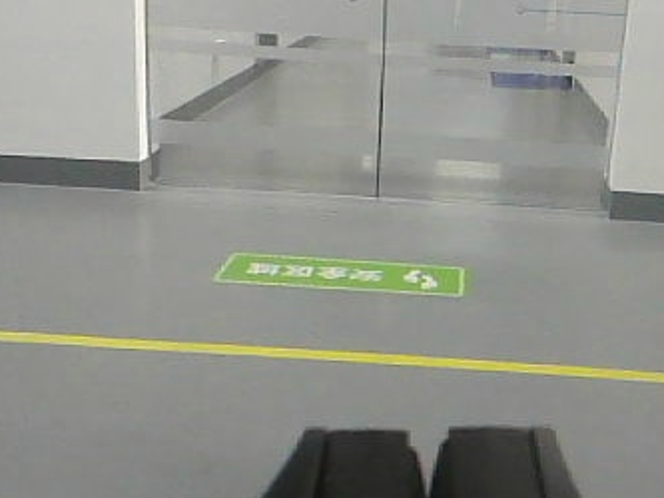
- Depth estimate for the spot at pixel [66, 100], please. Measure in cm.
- 382.0 cm
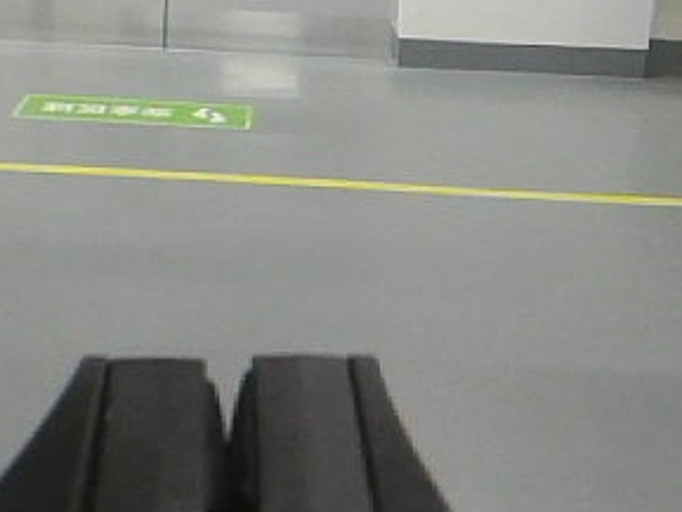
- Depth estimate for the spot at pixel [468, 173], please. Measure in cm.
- 325.7 cm
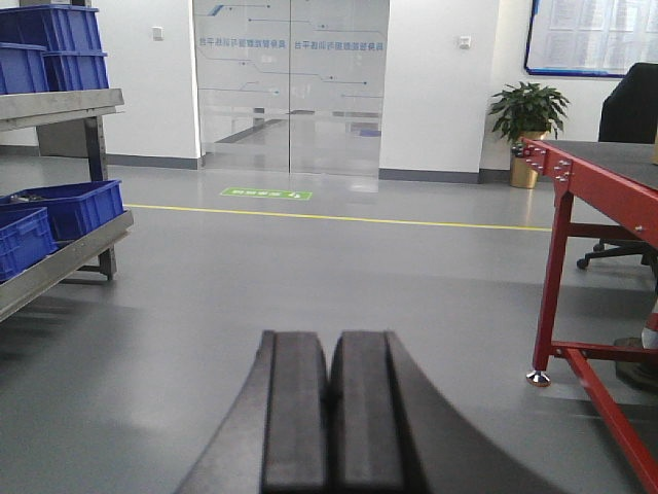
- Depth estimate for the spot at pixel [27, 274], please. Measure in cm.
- 160.5 cm
